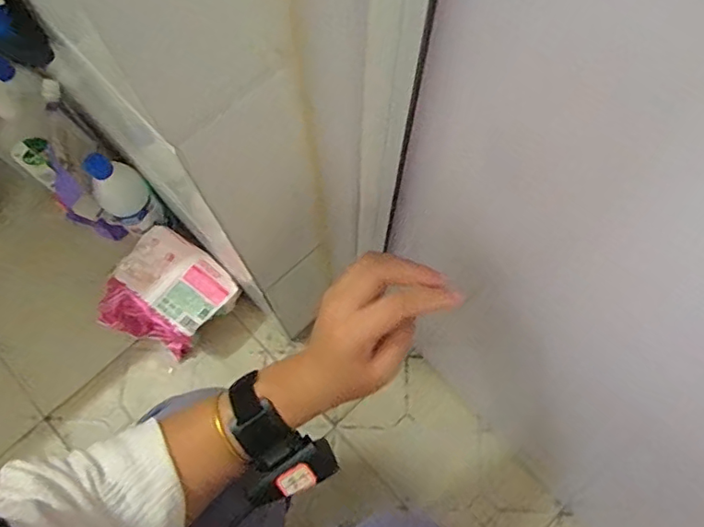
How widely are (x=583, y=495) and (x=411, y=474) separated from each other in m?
0.244

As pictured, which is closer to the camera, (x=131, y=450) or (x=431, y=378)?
(x=131, y=450)

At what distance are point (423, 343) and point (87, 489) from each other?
0.552m

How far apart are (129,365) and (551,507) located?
662 millimetres

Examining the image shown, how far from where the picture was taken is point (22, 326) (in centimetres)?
96.5

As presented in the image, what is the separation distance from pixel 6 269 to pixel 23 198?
0.131 meters

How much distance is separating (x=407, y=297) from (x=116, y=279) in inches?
21.78

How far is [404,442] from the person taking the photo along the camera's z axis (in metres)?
0.813

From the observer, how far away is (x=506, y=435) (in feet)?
2.621

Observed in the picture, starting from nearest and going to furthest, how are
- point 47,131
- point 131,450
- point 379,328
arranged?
point 379,328 → point 131,450 → point 47,131

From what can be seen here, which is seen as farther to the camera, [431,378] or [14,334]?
[14,334]

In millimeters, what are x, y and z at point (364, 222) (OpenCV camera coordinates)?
(11, -35, 468)

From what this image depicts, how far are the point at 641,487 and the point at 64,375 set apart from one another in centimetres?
93.1

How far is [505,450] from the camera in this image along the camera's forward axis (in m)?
0.794

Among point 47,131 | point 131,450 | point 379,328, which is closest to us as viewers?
point 379,328

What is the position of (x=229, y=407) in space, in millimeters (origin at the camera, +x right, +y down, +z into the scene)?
(-94, 111, 424)

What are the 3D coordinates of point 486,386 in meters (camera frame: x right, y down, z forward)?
(0.200, 0.184, 0.821)

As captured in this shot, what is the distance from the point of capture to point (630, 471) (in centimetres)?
76.1

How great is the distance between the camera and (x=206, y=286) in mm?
804

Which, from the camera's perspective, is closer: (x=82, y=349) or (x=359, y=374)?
(x=359, y=374)

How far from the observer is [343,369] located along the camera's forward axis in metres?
0.387

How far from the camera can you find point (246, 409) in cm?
41.8

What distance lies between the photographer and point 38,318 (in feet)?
3.166
